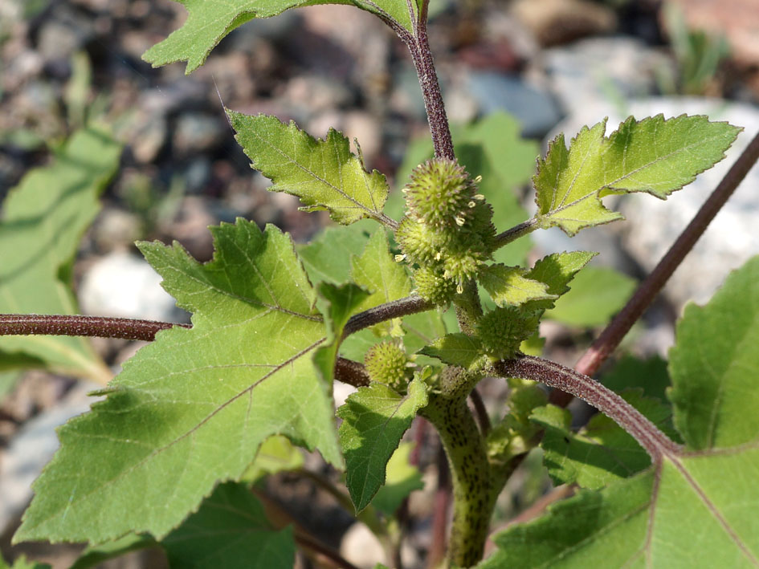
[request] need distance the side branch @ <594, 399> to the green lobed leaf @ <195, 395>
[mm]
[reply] roughly 95 millimeters
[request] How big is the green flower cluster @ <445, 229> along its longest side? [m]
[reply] roughly 0.035 meters
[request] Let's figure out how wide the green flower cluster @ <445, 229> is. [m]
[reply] roughly 0.024 meters
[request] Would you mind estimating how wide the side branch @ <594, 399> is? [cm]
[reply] roughly 0.5 centimeters
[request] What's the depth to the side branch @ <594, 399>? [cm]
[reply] roughly 27.2 centimeters
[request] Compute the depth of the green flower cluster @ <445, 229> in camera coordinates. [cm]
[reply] roughly 27.4 centimeters
